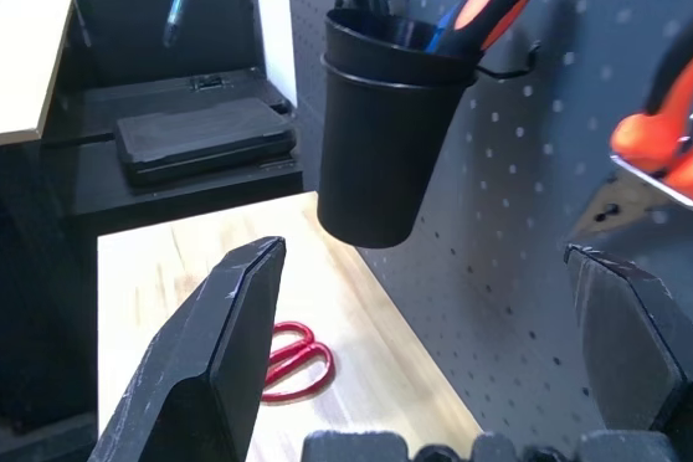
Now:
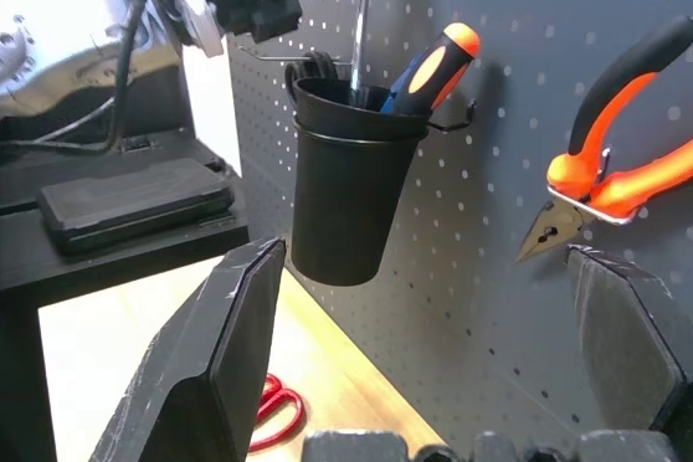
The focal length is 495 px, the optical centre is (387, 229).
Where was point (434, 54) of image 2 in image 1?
out of view
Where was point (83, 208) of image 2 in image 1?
[151, 141]
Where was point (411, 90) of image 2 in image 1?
[458, 25]
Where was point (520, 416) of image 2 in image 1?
[556, 410]
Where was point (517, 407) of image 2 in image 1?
[553, 400]
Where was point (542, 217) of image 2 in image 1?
[602, 192]
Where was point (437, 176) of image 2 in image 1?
[490, 132]
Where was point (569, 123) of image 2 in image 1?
[649, 74]
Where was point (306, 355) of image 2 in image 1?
[343, 310]
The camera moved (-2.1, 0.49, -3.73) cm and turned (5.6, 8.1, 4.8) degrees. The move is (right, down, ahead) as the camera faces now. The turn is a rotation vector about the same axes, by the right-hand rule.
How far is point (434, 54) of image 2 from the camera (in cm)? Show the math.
Match in image 1: out of view, so can't triangulate
Estimated depth ~ 27.7 cm
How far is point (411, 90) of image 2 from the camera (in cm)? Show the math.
Match in image 1: (458, 25)
Lens distortion: small
Corrected for the turn = (458, 25) rotated by (-5.6, -8.1, -4.8) degrees = (372, 79)
Shift in x = 372 - 411 = -39 px
Pixels from centre = 372 - 387 = -15 px
Depth = (focal length * move right - pixels from centre * move ahead) / shift = (495 * (-2.1) - (-15) * (-3.73)) / (-39) = (-1039.5 - 55.95) / (-39) = -1095.45 / (-39) = 28.1 cm
